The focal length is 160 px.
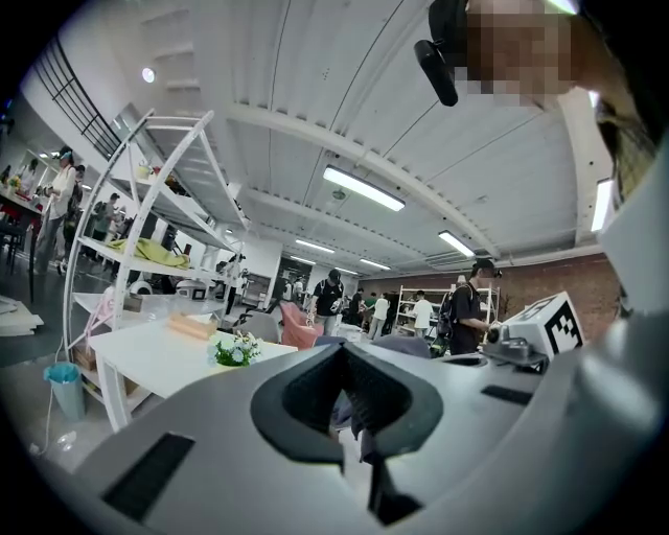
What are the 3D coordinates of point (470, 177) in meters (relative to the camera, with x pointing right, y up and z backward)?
(1.745, 1.187, -1.536)

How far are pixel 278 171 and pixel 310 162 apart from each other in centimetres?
68.4

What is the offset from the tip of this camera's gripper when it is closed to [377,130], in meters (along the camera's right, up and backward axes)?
(0.434, 1.564, -1.275)

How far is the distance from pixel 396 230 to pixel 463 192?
1.746 m

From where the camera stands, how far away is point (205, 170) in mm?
962

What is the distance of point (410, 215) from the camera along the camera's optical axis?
9.235ft

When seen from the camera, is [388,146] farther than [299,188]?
No

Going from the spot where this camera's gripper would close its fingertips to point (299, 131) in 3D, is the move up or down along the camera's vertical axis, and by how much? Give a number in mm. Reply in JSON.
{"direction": "up", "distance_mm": 1524}

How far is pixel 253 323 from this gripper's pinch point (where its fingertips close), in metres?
1.591

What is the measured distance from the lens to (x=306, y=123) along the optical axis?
139.9 centimetres

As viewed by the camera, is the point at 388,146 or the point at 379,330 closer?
the point at 388,146

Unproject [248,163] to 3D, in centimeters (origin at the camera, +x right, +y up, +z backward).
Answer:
(-152.6, 178.6, -221.4)

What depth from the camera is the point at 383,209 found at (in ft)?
9.364

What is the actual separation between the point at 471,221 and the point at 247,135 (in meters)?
3.913

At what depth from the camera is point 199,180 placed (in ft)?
3.608

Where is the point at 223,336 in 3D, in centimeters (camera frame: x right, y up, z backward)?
(-62.7, -38.2, -71.9)

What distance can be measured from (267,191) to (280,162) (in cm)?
107.9

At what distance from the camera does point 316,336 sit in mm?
2089

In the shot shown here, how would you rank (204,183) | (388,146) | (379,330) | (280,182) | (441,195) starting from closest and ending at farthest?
1. (204,183)
2. (388,146)
3. (441,195)
4. (280,182)
5. (379,330)

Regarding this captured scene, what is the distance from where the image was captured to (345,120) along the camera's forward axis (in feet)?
4.445

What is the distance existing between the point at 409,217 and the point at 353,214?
3.761 ft

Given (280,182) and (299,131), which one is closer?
(299,131)

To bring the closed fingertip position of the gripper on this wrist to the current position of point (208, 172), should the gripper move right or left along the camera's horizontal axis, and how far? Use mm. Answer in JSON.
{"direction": "left", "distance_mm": 1090}

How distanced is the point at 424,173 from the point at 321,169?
1501 mm

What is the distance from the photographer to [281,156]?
6.611ft

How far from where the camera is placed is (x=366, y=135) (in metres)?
1.489

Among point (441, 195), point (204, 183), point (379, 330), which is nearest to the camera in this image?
point (204, 183)
